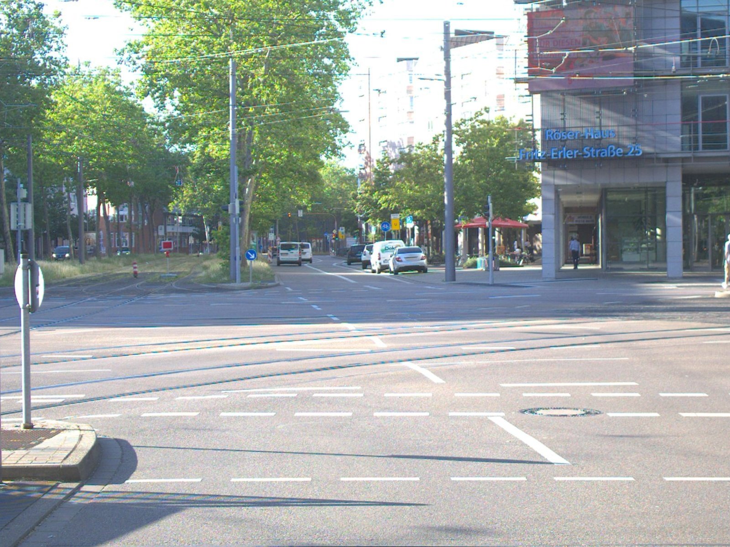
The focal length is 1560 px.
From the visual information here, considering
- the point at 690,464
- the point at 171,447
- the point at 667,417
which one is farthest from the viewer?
the point at 667,417

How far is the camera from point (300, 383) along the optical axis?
1775cm

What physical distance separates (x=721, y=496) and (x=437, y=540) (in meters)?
2.35

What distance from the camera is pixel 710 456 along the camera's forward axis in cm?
1148

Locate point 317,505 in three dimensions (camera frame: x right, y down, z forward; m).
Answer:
(-0.28, 1.37, 9.26)

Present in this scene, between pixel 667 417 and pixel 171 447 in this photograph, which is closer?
pixel 171 447

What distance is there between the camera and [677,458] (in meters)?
11.4

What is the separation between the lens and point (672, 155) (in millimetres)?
61933

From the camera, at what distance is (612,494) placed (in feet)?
32.1

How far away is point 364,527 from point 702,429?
17.9 ft

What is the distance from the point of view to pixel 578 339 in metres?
25.3

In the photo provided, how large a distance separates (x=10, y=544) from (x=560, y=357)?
1365cm

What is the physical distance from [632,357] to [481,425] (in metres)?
7.56

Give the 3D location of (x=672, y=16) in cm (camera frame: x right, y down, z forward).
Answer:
(1234, -1023, 6255)

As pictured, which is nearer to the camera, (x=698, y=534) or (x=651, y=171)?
(x=698, y=534)

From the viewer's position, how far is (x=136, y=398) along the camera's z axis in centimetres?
1638

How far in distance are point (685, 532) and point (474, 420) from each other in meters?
5.61

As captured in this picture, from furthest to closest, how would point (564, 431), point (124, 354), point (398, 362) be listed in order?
1. point (124, 354)
2. point (398, 362)
3. point (564, 431)

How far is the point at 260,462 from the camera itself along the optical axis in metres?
11.2

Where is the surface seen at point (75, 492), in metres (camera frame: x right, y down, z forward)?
(-1.82, 1.37, 9.85)

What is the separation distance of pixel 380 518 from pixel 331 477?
1.75 meters

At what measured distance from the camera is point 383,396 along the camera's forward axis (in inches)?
633
